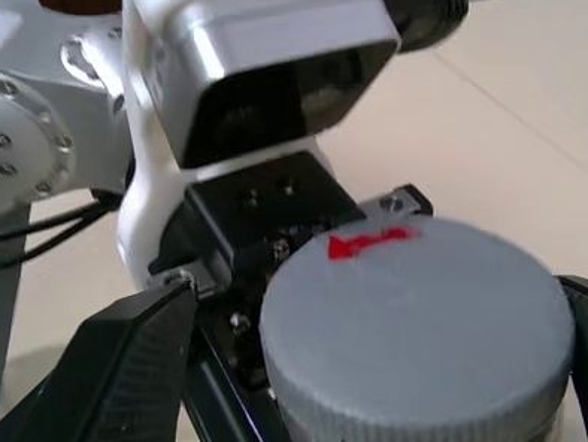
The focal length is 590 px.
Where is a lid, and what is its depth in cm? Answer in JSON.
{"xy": [414, 329], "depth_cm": 8.4}
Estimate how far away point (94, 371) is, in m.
0.068
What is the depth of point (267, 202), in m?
0.137
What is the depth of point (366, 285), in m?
0.092
